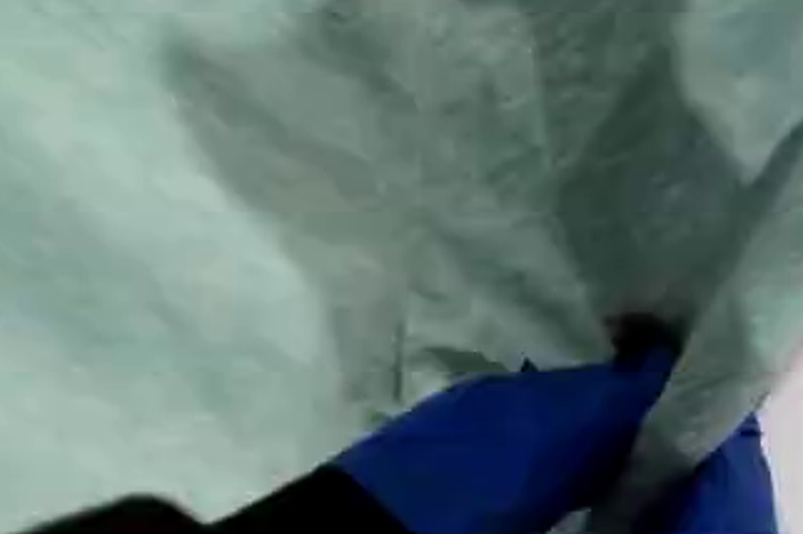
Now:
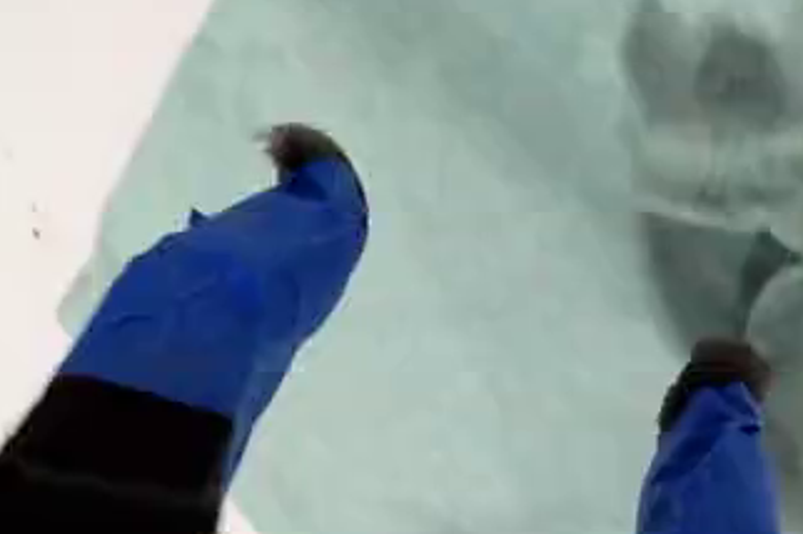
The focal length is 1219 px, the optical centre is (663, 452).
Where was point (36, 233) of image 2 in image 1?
out of view
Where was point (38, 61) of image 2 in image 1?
out of view
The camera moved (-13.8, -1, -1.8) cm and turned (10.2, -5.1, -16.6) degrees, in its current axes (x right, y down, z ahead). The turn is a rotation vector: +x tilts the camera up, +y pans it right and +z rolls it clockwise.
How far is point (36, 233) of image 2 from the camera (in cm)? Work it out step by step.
In image 1: out of view, so can't triangulate
Estimated depth ≈ 38.7 cm
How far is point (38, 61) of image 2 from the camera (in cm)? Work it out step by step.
In image 1: out of view, so can't triangulate
Estimated depth ≈ 36.4 cm
